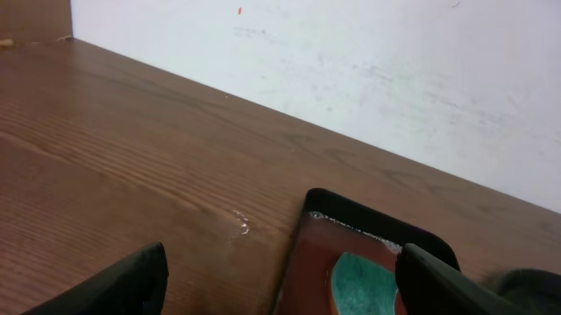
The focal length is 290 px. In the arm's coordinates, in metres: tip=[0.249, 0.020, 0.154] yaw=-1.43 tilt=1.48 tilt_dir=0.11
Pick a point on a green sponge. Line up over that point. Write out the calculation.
Green sponge: pixel (363, 281)
Going straight down, the gripper lands: below the image
Gap right in the image: about 0.121 m
Gap up in the image: about 0.102 m
Image right, in the arm's axes = (cos(yaw), sin(yaw)) = (cos(-1.43), sin(-1.43)) = (0.140, -0.990)
Image up, in the arm's axes = (-sin(yaw), cos(yaw)) = (0.990, 0.140)
Move = gap right * image right + gap up * image up = 0.121 * (0.140, -0.990) + 0.102 * (0.990, 0.140) = (0.118, -0.106) m
Goal = tip + move = (0.249, 0.020) + (0.118, -0.106) = (0.367, -0.086) m
Length of the move = sqrt(0.118^2 + (-0.106)^2) = 0.159 m
Already lined up (within 0.02 m)? 0.159 >= 0.02, so no
